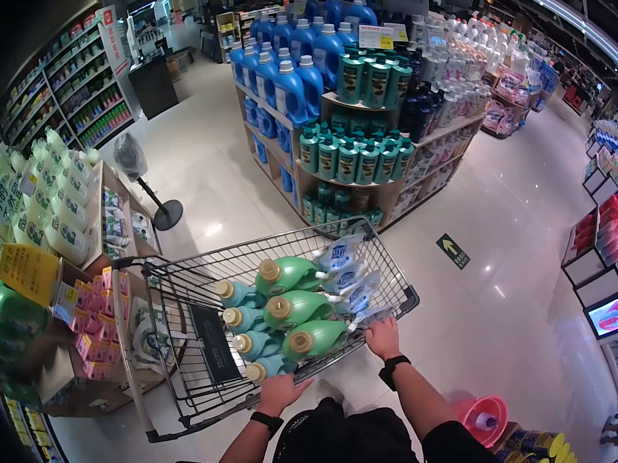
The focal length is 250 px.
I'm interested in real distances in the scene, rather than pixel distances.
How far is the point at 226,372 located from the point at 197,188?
5.989 feet

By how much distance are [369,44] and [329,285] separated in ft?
3.058

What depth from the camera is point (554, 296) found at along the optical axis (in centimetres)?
129.9

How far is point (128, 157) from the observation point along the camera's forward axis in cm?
117.2

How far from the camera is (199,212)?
191.5 cm

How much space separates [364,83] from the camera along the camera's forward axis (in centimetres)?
85.5

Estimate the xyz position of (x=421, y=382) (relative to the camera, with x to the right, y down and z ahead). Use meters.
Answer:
(0.214, 0.299, 0.376)

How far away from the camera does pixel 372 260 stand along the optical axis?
88.9 centimetres

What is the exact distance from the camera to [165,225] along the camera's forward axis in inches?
69.96

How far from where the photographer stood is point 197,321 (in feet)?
2.297

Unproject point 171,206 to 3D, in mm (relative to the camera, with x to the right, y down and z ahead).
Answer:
(-1166, -218, 1822)

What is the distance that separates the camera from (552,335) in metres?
1.116

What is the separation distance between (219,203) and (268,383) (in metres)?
1.671

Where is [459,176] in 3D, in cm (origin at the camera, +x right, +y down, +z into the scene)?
(138.9, -53.0, 193.2)

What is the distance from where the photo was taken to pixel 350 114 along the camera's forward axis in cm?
100.0

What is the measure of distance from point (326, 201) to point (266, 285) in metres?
0.806

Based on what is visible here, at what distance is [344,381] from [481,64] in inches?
89.62
